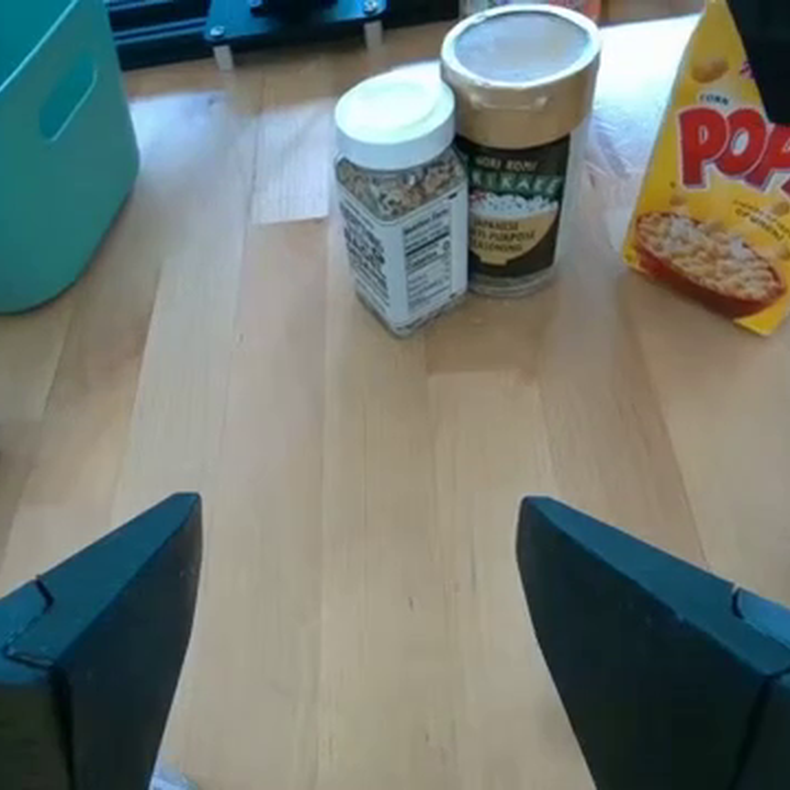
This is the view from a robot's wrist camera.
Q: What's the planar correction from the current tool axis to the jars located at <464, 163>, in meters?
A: Right: 0.058 meters / up: 0.048 meters.
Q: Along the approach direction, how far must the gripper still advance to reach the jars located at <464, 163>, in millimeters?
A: 202 millimeters.
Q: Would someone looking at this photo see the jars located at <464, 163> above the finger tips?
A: Yes.
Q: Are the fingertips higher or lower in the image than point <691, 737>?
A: Higher.
